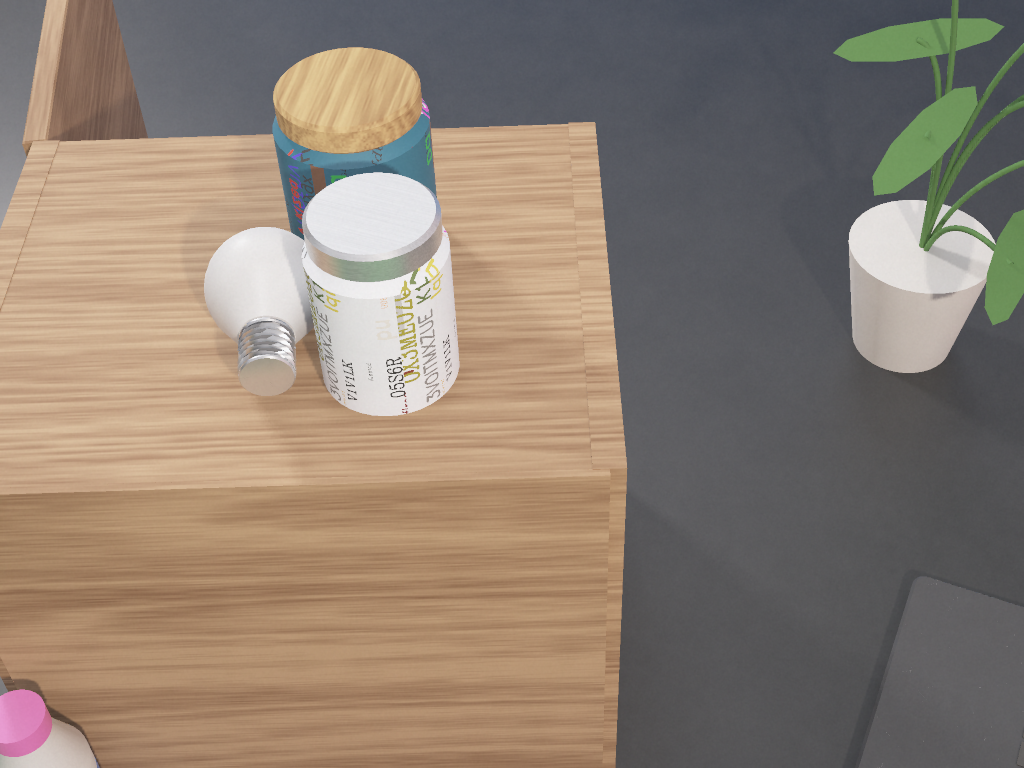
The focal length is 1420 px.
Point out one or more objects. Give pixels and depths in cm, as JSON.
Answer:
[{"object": "jar", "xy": [381, 293], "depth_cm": 58.7}]

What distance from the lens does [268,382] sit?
0.63m

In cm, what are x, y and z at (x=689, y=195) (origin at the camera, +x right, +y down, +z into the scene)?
(15.1, -16.0, 120.9)

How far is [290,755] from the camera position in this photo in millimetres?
781

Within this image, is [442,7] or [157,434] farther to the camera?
[442,7]

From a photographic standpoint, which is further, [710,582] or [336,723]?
[710,582]

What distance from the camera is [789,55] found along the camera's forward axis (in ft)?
4.44

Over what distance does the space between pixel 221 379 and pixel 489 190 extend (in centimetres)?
18.5

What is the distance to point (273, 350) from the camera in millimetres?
621

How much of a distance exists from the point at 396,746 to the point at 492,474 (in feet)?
0.75

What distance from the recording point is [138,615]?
68.6cm

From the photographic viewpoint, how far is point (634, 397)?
104.6 centimetres

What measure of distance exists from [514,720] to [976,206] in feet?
2.17

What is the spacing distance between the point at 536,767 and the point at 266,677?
0.17 meters

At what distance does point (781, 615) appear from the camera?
90.8 cm

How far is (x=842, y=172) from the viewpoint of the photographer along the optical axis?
122.5cm

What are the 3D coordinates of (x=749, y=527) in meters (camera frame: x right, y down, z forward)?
(0.160, 0.097, 0.958)

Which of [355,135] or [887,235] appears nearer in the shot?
[355,135]
